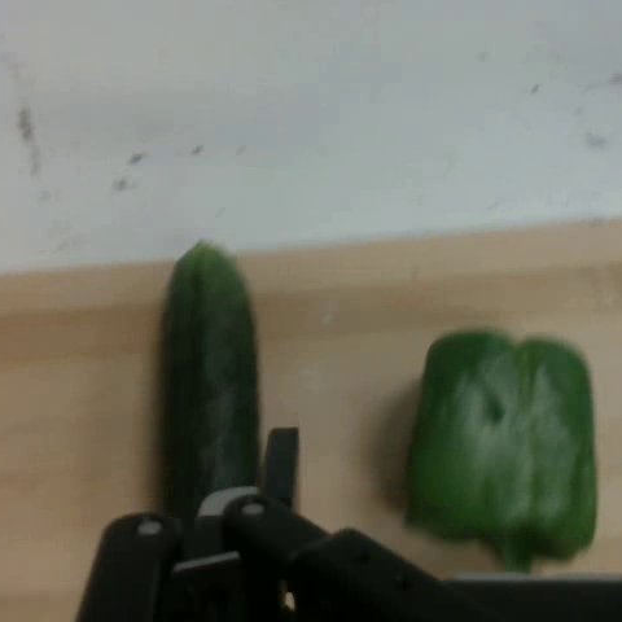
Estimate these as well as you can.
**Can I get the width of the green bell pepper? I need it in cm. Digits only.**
6.1

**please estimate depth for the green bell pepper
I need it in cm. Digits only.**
25.8

